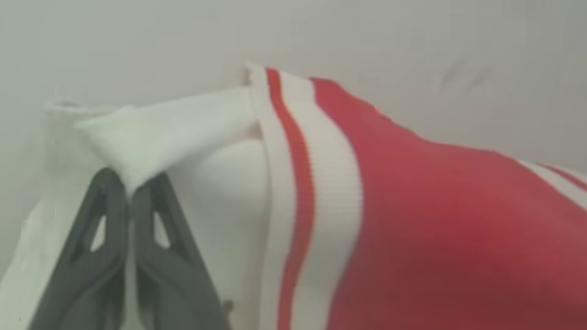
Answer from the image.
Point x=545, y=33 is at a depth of 23.1 cm.
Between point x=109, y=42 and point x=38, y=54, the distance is 2.8 cm.
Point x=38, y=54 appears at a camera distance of 17.8 cm.
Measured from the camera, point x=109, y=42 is 18.4 cm away.
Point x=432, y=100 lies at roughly 22.7 cm from the camera.
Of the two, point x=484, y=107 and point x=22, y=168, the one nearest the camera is point x=22, y=168.
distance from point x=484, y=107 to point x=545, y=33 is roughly 3.6 cm
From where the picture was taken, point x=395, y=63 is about 21.8 cm away.
